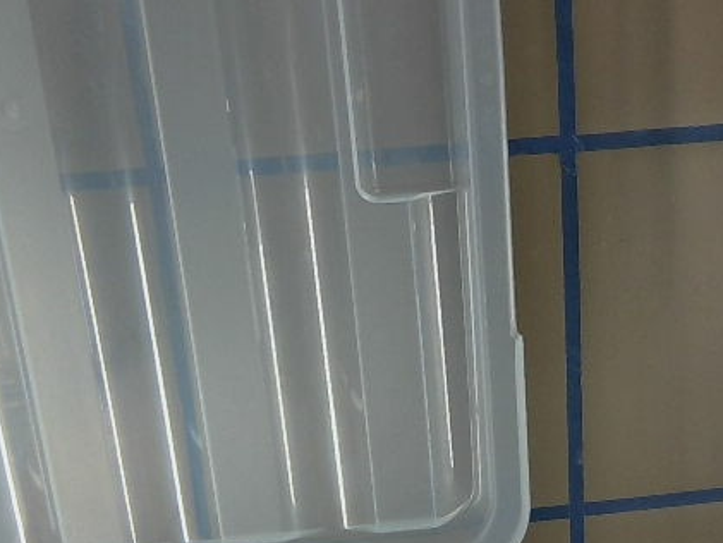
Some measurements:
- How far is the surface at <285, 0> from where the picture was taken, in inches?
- I'd estimate 17.7 in.
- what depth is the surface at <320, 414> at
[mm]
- 478 mm from the camera.
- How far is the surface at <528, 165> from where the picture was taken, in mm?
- 471 mm.
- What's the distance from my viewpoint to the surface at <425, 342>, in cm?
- Roughly 45.6 cm.
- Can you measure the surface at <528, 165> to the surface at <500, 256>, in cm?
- It's about 20.1 cm.
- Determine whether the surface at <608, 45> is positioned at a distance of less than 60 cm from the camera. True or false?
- true
